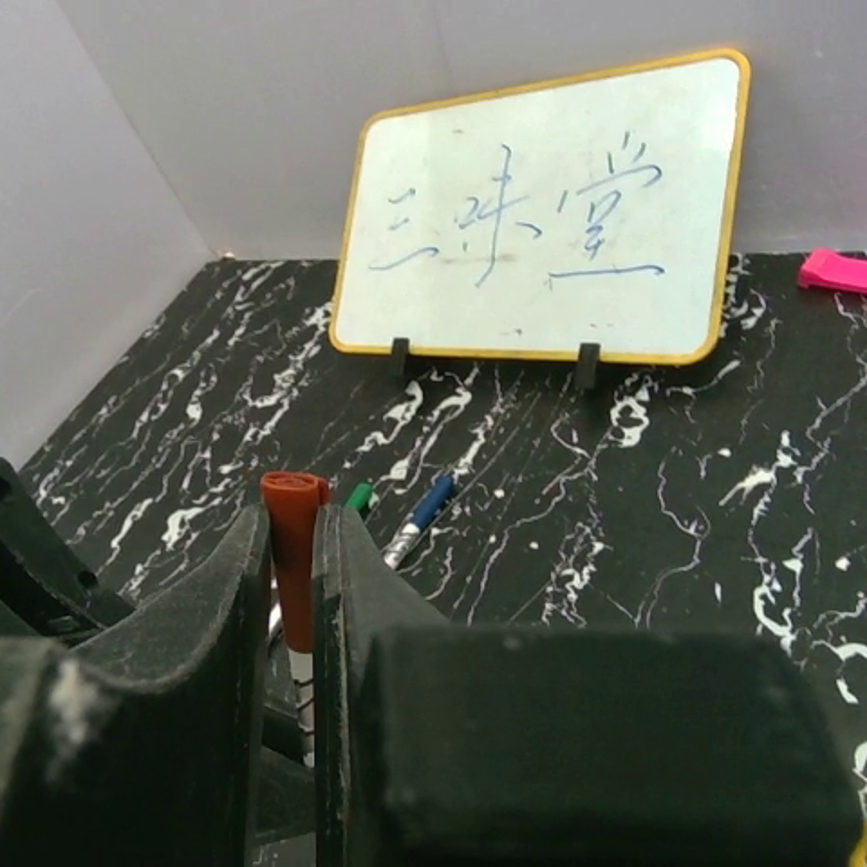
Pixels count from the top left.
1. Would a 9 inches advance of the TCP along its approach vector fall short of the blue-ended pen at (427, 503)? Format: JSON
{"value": false}
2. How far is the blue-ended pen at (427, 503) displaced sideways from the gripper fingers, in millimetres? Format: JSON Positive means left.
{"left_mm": -71}
